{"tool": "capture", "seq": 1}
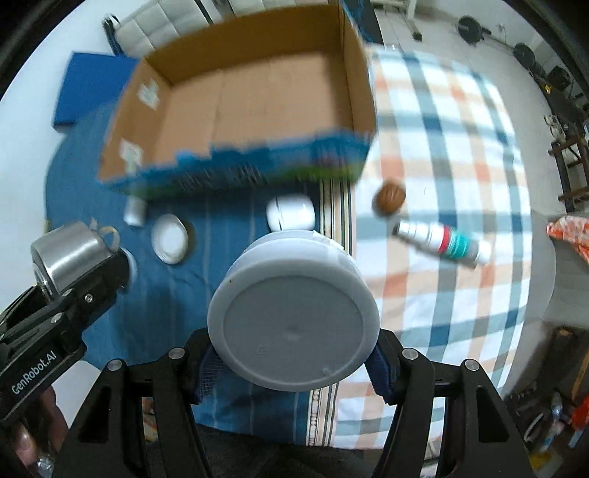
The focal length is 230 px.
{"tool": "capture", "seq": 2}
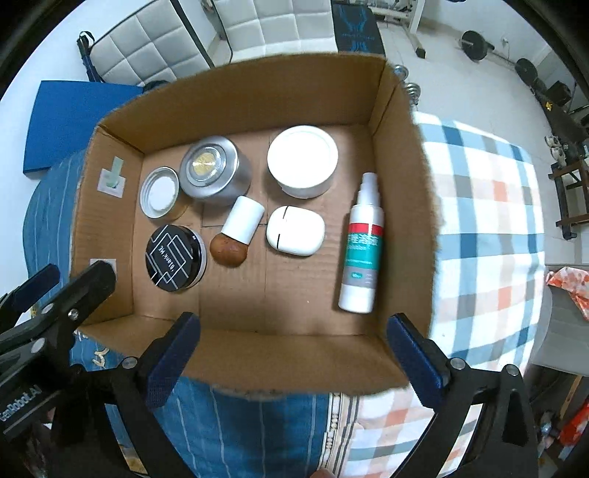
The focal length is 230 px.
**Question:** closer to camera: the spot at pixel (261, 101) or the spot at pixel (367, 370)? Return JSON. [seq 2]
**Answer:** {"result": "spot at pixel (367, 370)"}

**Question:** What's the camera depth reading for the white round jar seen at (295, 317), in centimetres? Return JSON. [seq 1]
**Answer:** {"result_cm": 7.6}

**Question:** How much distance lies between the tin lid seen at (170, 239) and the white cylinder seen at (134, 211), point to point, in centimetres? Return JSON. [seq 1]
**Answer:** {"result_cm": 10.1}

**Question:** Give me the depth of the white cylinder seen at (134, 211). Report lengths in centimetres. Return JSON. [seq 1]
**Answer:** {"result_cm": 31.1}

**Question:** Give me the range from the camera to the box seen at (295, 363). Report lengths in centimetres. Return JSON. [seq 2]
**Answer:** {"result_cm": 16.2}

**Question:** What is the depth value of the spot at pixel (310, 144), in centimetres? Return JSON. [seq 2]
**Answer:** {"result_cm": 19.5}

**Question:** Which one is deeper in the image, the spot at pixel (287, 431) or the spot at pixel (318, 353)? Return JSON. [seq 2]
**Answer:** {"result": "spot at pixel (287, 431)"}

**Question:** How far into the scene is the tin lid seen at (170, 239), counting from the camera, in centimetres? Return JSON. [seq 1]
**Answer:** {"result_cm": 29.7}

